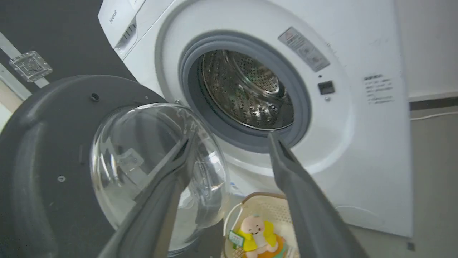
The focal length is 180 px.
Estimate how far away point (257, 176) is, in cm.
56.8
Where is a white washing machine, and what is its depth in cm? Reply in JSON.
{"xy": [283, 66], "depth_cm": 29.1}
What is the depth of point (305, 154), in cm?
41.0
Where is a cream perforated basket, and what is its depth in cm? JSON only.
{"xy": [266, 204], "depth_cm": 61.0}
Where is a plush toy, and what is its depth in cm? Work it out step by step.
Position in the image: (256, 228)
Endpoints: (244, 239), (273, 230)
Size in pixels = √((273 − 244)² + (239 − 230)²) = 30 px
Real size ≈ 9.3 cm
Distance = focal length × real size / size in pixels = 180 × 9.3 / 30 = 55.8 cm
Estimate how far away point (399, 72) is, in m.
0.200
